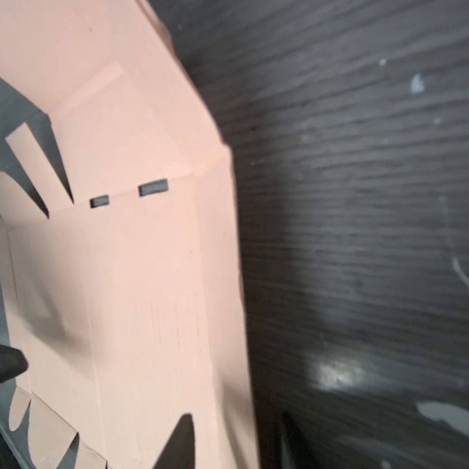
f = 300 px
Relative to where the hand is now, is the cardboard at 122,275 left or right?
Left
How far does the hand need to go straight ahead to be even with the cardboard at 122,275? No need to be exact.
57 millimeters
